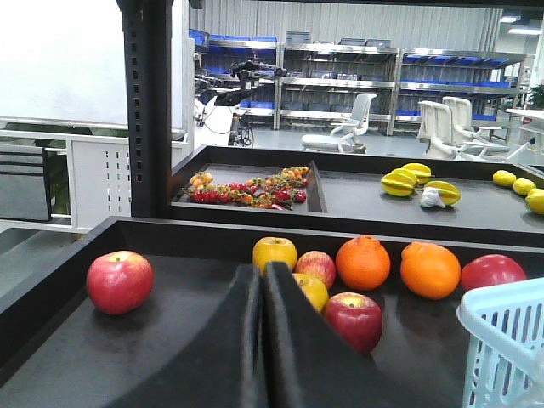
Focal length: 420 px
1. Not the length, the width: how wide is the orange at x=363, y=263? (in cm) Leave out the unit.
9.2
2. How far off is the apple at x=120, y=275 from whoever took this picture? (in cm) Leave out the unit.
59.5
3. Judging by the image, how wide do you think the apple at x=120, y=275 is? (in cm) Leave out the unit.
8.9
